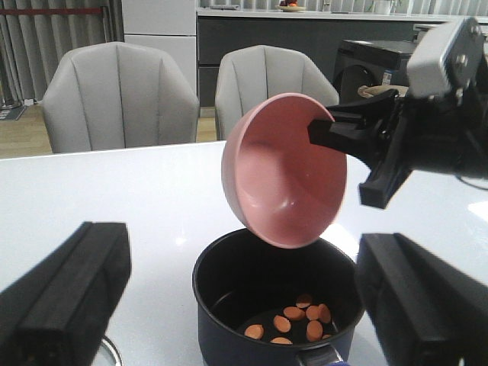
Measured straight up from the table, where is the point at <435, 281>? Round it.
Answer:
around 29 cm
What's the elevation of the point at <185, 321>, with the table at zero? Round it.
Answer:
around 0 cm
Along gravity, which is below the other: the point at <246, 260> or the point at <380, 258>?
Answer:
the point at <246, 260>
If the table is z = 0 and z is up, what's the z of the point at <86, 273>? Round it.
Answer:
around 28 cm
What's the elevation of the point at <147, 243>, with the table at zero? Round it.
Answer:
around 0 cm
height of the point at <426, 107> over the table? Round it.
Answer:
around 27 cm
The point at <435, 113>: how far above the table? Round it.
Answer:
around 26 cm
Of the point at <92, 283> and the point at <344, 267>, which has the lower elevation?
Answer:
the point at <344, 267>
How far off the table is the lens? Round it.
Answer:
around 34 cm
